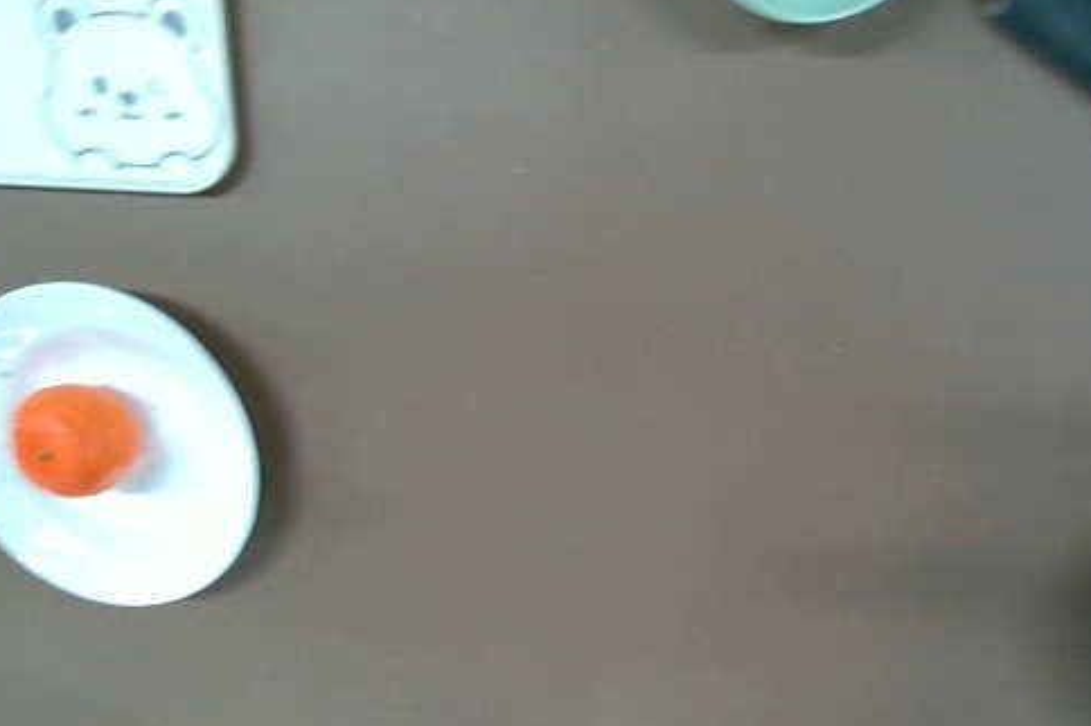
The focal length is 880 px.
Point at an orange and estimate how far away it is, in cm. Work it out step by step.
Location: (75, 431)
Endpoints: (77, 386), (77, 494)
Apparent span = 494 - 386 = 108 px
Actual span: about 7.0 cm
Distance = focal length * actual span / apparent span = 880 * 7.0 / 108 = 57.0 cm
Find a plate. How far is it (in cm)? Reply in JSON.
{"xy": [140, 544], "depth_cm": 62.5}
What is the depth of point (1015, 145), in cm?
47.4
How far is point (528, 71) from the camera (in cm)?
49.6
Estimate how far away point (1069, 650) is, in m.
0.567
